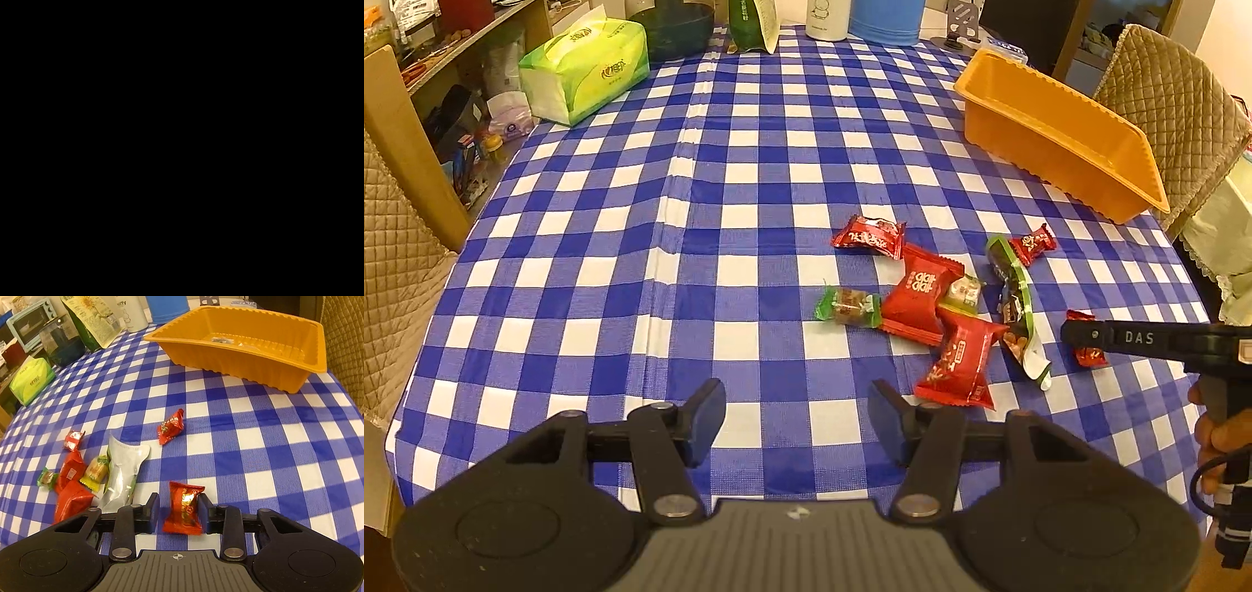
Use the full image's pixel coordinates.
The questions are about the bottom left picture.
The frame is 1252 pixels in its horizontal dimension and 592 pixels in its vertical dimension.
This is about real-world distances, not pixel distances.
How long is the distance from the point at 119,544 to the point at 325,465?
0.668ft

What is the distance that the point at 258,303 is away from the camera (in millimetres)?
714

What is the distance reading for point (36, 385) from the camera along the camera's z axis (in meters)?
0.412

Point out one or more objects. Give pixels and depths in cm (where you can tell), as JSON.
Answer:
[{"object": "red candy", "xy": [184, 509], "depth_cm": 14.4}, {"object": "orange tray", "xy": [228, 359], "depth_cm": 24.1}, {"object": "small dark packet", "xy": [223, 340]}]

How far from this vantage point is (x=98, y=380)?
0.355 meters

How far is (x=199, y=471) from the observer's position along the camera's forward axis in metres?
0.189

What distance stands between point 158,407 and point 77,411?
0.165 metres

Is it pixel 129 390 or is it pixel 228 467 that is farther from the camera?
pixel 129 390

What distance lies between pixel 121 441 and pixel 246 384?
0.189 metres

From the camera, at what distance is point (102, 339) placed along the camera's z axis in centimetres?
47.7

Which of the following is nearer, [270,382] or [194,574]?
[194,574]

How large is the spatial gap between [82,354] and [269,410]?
57.0 centimetres

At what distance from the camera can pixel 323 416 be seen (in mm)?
197

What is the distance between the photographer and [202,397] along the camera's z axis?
0.254 meters

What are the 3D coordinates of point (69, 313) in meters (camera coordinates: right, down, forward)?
(-0.316, -0.379, 0.377)

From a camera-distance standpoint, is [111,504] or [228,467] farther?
[228,467]

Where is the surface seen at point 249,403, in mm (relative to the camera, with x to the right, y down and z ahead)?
(87, -53, 232)

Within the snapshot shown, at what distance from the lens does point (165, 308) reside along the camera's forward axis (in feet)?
1.538
